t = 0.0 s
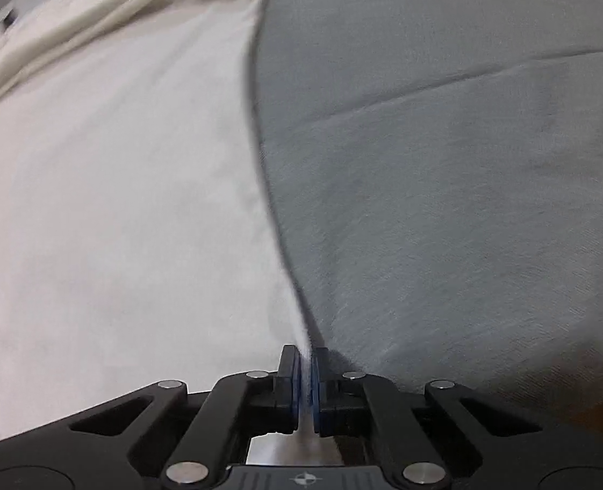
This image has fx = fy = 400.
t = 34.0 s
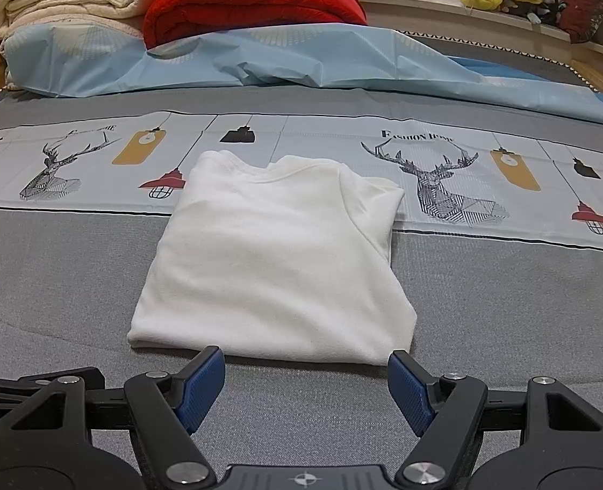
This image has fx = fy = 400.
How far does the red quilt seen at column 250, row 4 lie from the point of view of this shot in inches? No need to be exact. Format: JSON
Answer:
{"value_in": 31}
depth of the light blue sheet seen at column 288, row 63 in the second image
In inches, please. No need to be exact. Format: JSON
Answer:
{"value_in": 31}
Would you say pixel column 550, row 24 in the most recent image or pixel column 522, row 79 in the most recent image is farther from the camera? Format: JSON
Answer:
{"value": "pixel column 550, row 24 in the most recent image"}
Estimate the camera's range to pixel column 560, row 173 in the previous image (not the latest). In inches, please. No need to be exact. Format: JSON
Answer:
{"value_in": 6}
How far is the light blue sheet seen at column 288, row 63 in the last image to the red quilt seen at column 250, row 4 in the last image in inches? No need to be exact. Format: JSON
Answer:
{"value_in": 7}
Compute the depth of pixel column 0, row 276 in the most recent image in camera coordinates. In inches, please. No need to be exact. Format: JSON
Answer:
{"value_in": 15}
